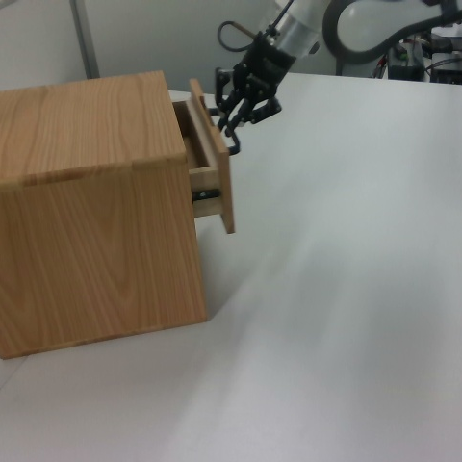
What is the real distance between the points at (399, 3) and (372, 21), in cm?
4.1
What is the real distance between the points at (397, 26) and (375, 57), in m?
0.048
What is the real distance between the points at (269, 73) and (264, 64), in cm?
1.7
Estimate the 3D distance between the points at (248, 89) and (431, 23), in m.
0.304
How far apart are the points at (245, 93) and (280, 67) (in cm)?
7.8
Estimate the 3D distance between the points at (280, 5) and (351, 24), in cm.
14.9
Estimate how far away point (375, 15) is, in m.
0.775
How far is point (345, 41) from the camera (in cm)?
79.6
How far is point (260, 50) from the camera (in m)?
0.922
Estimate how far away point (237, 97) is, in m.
0.975
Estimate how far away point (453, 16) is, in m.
0.774
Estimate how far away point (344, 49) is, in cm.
80.5
